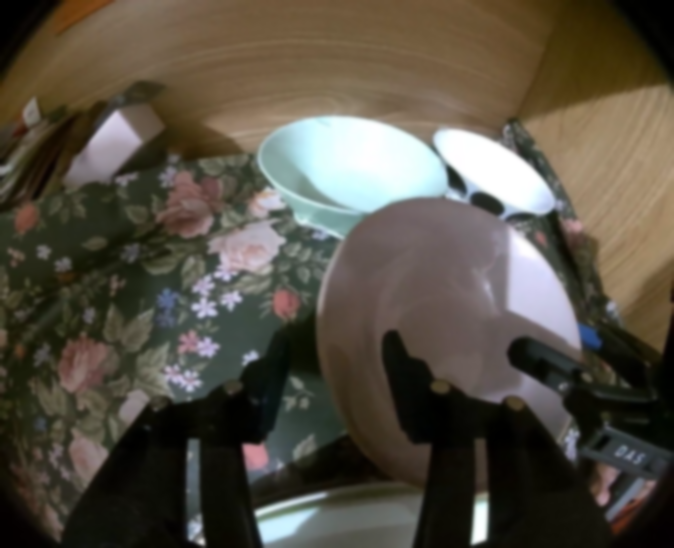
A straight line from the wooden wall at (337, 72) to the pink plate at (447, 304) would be 21.1 cm long.
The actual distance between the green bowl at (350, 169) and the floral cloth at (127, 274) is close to 21.5 cm.
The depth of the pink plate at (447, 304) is 15.4 cm.
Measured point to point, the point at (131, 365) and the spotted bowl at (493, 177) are 38.4 cm apart.
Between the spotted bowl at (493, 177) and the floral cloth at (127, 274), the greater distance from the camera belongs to the spotted bowl.
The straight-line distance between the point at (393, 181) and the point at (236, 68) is 17.2 cm.
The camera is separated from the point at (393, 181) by 22.2 cm.
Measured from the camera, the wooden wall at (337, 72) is 18.0 cm away.
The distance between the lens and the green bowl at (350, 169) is 23.3 cm.
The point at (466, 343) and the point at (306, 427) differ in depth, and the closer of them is the point at (306, 427).
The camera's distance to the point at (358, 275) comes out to 12.0 cm.
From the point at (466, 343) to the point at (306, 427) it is 10.7 cm.
